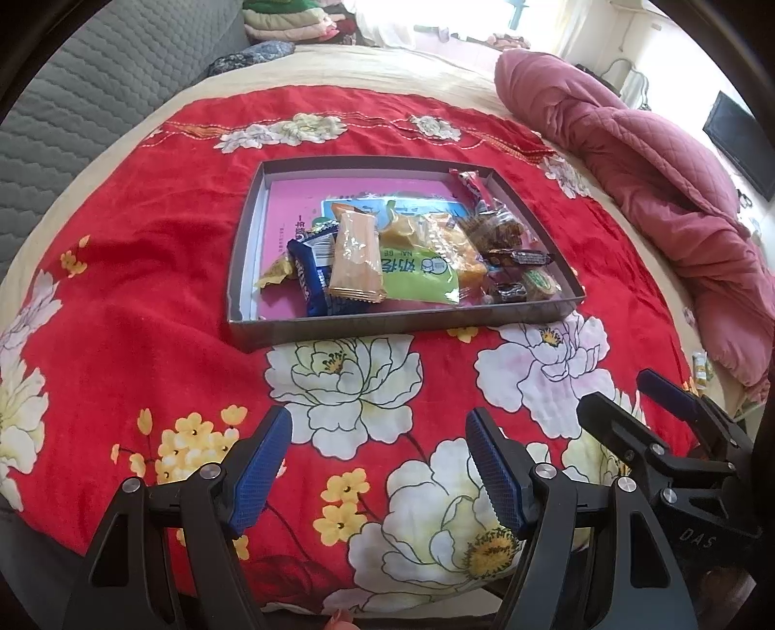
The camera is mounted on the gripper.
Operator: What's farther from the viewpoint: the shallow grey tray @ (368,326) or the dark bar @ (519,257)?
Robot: the dark bar
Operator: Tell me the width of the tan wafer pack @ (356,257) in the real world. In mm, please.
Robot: Close to 31 mm.
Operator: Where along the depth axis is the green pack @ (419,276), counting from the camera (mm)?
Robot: Depth: 206 mm.
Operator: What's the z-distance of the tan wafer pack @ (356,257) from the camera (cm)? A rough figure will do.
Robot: Around 19 cm.
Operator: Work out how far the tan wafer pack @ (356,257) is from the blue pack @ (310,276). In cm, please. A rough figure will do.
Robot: Close to 3 cm.
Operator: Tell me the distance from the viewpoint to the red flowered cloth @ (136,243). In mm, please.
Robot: Roughly 212 mm.
